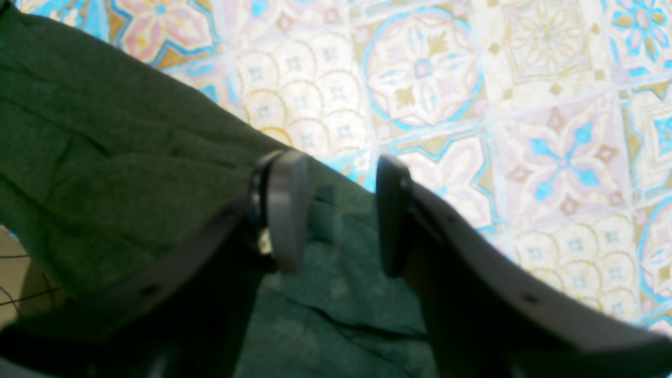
Prompt: Where along the depth axis is the point at (75, 28), counting from the camera?
Response: Close to 201 millimetres.

Prompt: What's the 3D distance the point at (258, 148) to the point at (75, 28)?
Response: Somewhere around 155 millimetres.

Prompt: What distance separates the point at (627, 77) from the point at (81, 280)?
Response: Roughly 395 millimetres.

Prompt: What's the camera's distance to the point at (601, 182)?
Response: Approximately 206 millimetres.

